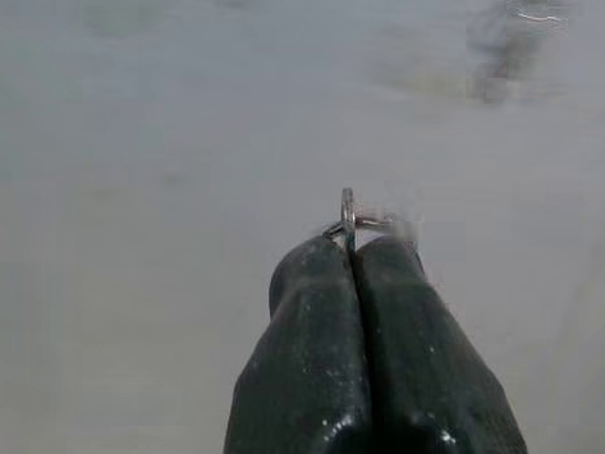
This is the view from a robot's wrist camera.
**Work out how much farther point column 45, row 445 lies from the camera than point column 477, row 19 does.
A. 36.5 cm
B. 23.2 cm
C. 57.4 cm**
A. 36.5 cm

**What's the z-distance of point column 461, row 345 from the camera?
A. 13.3 cm
B. 3.2 cm
C. 27.1 cm
D. 6.6 cm**
D. 6.6 cm

**What's the distance from my viewpoint to point column 251, row 388?
A. 3.4 cm
B. 6.2 cm**
B. 6.2 cm

**Roughly how far is point column 356, row 269 from point column 477, row 19 in the actual scene?
A. 41.7 cm
B. 167.7 cm
C. 83.6 cm**
A. 41.7 cm

**Let me know the depth of point column 161, row 8.
A. 45.8 cm
B. 101.0 cm
C. 30.8 cm
D. 68.0 cm**
A. 45.8 cm

**Which is nearer to us in this shot, point column 356, row 269 or point column 510, row 17?
A. point column 510, row 17
B. point column 356, row 269**
B. point column 356, row 269

